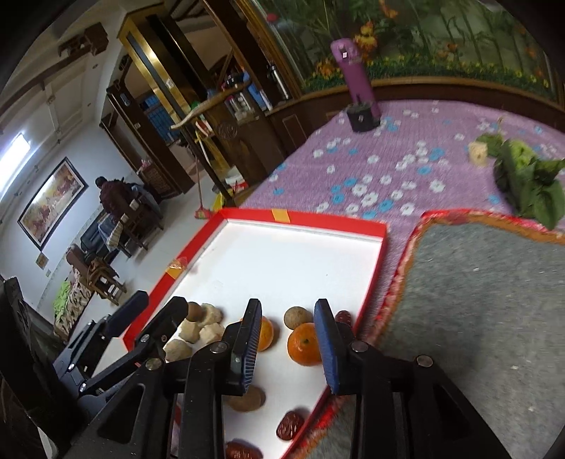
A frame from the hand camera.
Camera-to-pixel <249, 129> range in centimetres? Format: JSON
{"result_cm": 121.0}
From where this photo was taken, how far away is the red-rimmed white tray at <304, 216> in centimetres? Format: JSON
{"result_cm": 25.9}
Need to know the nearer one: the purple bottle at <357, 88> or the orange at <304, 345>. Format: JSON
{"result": "orange"}
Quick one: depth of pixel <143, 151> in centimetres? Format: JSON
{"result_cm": 342.9}
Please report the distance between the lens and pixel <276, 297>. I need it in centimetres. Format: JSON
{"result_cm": 22.1}
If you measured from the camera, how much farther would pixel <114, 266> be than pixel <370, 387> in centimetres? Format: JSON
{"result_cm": 295.3}
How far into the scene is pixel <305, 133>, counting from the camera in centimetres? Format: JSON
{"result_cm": 137.8}
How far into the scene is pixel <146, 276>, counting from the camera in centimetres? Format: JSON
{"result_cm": 213.5}
